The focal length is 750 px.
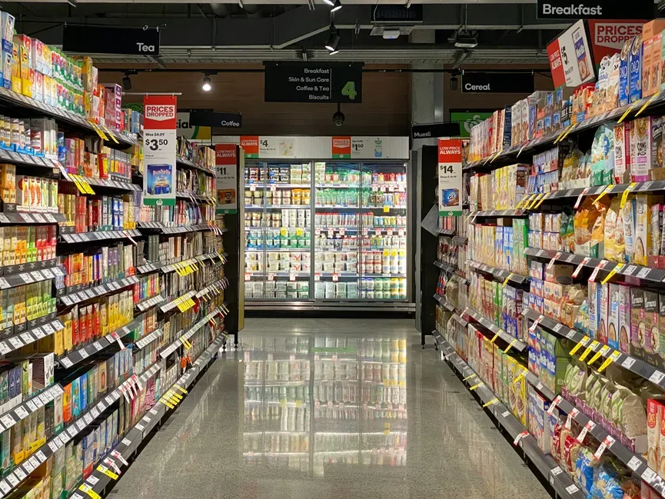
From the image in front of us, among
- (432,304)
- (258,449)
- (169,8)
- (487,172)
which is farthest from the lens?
(169,8)

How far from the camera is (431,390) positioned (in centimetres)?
744

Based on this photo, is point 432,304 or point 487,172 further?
point 432,304

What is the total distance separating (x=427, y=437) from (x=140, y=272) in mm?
2536

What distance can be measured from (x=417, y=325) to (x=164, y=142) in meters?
6.07

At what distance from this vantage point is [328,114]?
45.3 ft

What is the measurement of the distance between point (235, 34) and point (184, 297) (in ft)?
15.2

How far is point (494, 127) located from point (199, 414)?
3.62 meters

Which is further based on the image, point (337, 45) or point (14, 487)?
point (337, 45)

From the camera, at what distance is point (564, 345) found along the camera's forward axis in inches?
183

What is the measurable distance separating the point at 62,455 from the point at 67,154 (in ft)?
5.36

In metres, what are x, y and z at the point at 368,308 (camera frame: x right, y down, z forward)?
(0.61, 1.00, 12.74)

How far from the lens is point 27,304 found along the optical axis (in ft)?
11.6

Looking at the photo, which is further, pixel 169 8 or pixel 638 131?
pixel 169 8

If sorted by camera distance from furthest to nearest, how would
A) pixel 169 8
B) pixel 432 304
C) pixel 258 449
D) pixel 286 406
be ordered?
pixel 169 8
pixel 432 304
pixel 286 406
pixel 258 449

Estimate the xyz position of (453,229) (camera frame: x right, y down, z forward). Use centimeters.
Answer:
(140, -23, 874)

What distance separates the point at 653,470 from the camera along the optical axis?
3.14 metres

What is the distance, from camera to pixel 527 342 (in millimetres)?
5398

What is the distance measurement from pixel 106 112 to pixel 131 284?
4.03ft

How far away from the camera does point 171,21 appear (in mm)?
10219

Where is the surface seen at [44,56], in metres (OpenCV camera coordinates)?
(-1.47, -0.99, 3.80)

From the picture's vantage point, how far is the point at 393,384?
7691mm

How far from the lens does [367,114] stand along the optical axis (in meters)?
13.7
